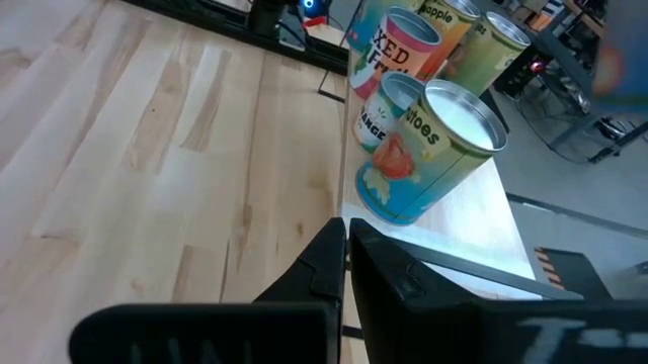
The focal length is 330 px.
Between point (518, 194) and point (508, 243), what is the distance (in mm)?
2290

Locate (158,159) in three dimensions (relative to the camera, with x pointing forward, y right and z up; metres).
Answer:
(0.389, -0.193, 0.028)

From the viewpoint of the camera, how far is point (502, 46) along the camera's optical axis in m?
0.402

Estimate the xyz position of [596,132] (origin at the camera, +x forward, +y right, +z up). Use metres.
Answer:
(3.055, 2.577, 0.463)

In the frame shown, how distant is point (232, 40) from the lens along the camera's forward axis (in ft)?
1.947

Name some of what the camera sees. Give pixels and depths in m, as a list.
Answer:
- cans (430, 152): 0.215 m

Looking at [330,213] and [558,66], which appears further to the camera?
[558,66]

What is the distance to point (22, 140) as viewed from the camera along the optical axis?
1.116ft

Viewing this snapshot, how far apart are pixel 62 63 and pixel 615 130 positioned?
13.458 feet

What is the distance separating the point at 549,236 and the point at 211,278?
2.389 metres

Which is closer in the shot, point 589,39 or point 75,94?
point 75,94

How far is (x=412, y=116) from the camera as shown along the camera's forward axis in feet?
0.731

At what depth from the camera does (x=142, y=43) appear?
496 mm

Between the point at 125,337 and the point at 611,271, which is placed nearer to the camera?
the point at 125,337

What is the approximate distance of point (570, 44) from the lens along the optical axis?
10.600 ft

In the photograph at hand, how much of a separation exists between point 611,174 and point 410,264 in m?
4.028

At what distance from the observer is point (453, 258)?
0.767 feet

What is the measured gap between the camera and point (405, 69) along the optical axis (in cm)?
33.2
